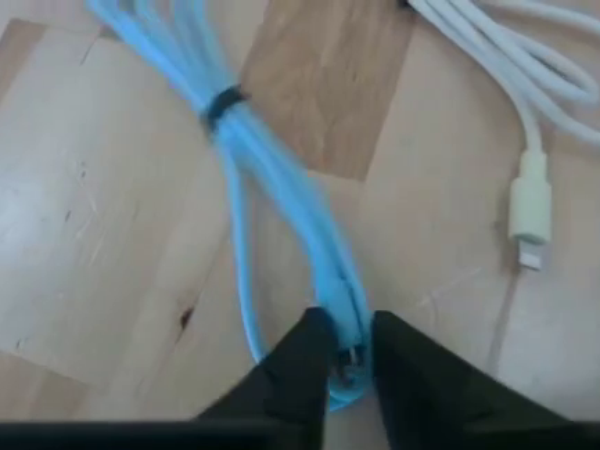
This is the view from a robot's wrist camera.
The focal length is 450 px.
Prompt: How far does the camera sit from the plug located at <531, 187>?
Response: 90 mm from the camera.

